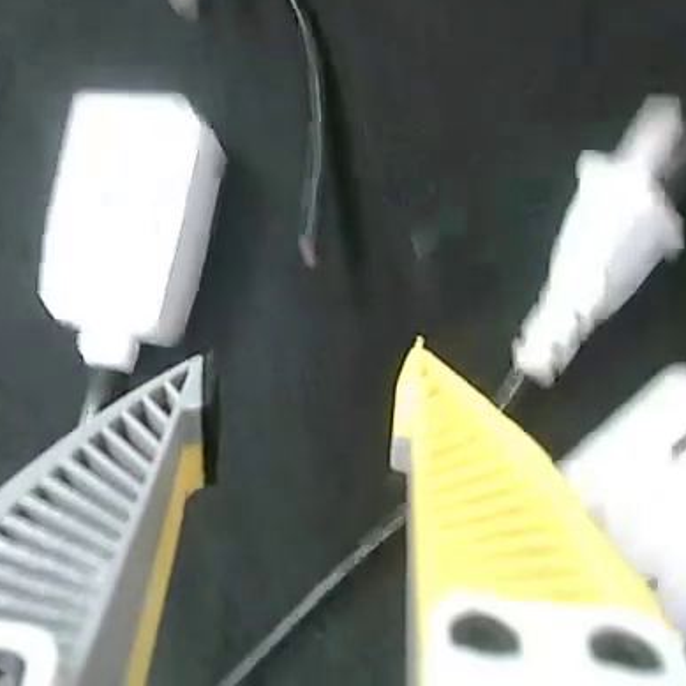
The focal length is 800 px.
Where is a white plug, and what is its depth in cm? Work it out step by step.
Pixel: (619, 228)
Opposite edges: (562, 225), (661, 260)
Size in the image = √((661 − 562)² + (260 − 225)²) = 105 px
Actual size ≈ 2.1 cm
Depth = focal length × actual size / size in the image = 800 × 2.1 / 105 = 16.0 cm
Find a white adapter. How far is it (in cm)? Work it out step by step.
Pixel: (141, 161)
Opposite edges: (98, 367), (155, 95)
Size in the image = √((155 − 98)² + (367 − 95)²) = 278 px
Actual size ≈ 6.1 cm
Depth = focal length × actual size / size in the image = 800 × 6.1 / 278 = 17.6 cm
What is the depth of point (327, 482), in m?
0.16
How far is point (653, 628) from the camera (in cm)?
7.3
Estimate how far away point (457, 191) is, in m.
0.17
